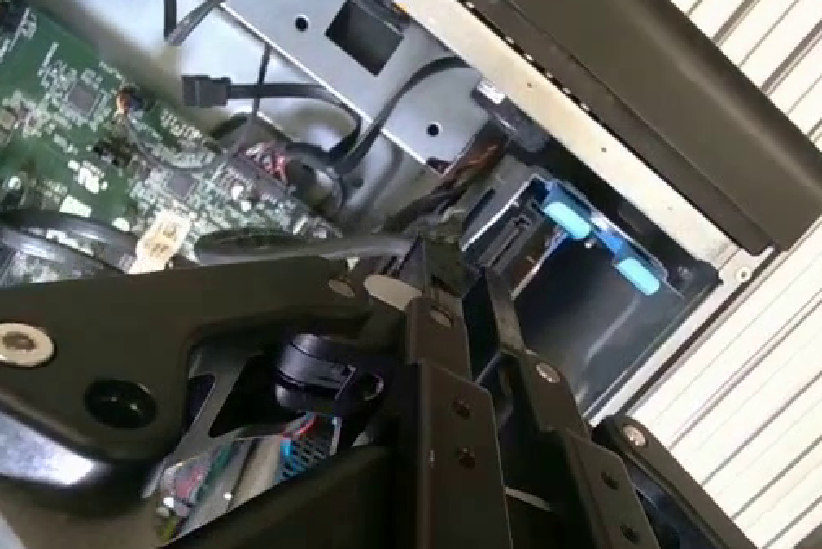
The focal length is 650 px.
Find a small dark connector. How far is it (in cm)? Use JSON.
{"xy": [202, 92], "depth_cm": 28.4}
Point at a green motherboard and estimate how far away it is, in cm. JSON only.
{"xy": [21, 127], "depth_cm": 31.4}
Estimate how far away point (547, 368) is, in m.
0.125
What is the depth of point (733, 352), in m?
0.401
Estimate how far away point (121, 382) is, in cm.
7.0
